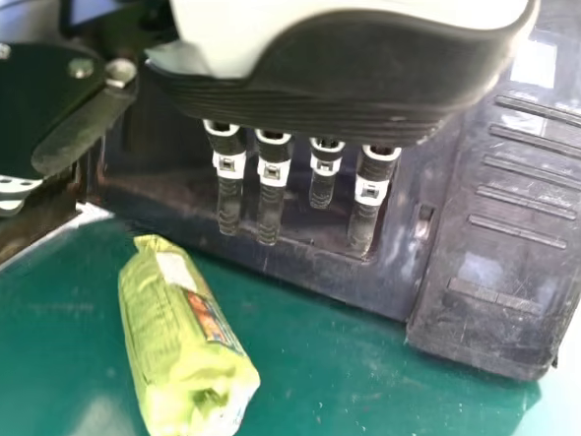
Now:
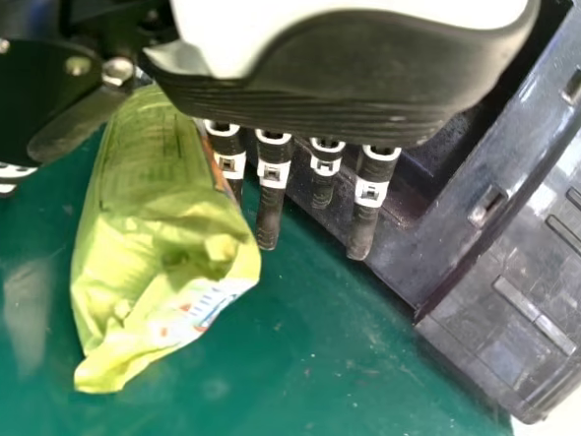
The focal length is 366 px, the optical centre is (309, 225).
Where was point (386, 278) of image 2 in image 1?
[373, 308]
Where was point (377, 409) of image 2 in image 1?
[385, 424]
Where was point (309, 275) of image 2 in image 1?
[307, 336]
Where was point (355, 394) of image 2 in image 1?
[363, 420]
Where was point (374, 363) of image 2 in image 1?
[377, 387]
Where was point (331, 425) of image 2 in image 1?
out of view
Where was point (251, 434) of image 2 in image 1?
out of view
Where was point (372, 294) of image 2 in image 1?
[368, 325]
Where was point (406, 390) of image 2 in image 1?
[410, 397]
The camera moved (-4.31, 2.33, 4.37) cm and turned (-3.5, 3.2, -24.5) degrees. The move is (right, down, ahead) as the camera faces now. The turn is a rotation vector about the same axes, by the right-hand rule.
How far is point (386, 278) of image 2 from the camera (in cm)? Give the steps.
In image 1: (373, 308)
Lens distortion: small
Without the rotation = (373, 308) rotated by (3.5, -3.2, 24.5) degrees = (317, 299)
Shift in x = 317 - 386 = -69 px
Pixels from centre = 317 - 309 = 8 px
Depth = (focal length · move right - pixels from centre · move ahead) / shift = (366 · (-4.31) - 8 · 4.37) / (-69) = (-1577.46 - 34.96) / (-69) = -1612.42 / (-69) = 23.4 cm
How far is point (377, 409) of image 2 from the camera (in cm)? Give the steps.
In image 1: (385, 424)
Lens distortion: too large to triangulate
Estimated depth ≈ 14.0 cm
